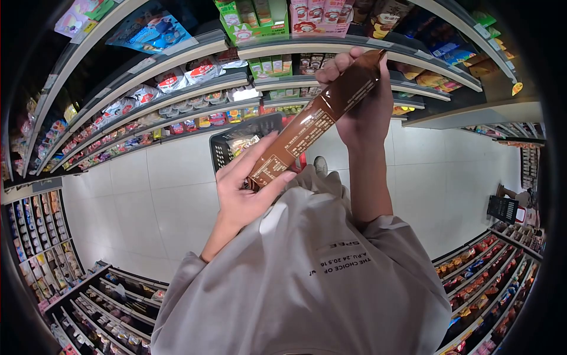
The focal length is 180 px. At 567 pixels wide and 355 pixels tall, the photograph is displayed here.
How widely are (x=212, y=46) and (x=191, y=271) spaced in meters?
0.543

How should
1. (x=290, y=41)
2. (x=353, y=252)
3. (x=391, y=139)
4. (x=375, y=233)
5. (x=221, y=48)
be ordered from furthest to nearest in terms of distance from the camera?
(x=391, y=139) → (x=290, y=41) → (x=221, y=48) → (x=375, y=233) → (x=353, y=252)

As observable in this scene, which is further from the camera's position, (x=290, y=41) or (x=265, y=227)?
(x=290, y=41)

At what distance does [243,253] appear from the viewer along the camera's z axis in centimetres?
28.1

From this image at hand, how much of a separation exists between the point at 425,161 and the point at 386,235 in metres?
1.790

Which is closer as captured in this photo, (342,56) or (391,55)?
(342,56)

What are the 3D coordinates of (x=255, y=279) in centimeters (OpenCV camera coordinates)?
(-2.5, 12.7, 22.9)

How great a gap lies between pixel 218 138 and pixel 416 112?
1488mm

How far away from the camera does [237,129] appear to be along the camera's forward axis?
100.7cm

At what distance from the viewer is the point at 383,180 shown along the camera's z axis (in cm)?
25.7

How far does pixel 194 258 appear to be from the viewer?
330 millimetres

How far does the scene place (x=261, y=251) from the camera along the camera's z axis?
284 mm

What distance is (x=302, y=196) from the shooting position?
14.49 inches

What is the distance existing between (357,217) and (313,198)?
0.329ft

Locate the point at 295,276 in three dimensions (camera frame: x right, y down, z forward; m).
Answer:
(0.029, 0.123, 0.227)

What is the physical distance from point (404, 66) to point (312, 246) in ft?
3.062

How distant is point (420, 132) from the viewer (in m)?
1.308

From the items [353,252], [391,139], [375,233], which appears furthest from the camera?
[391,139]

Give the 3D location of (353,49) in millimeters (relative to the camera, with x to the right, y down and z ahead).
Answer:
(86, -150, 142)

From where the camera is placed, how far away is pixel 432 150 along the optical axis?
1.369 metres

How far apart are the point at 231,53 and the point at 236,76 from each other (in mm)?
97

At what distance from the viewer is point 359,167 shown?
0.240m
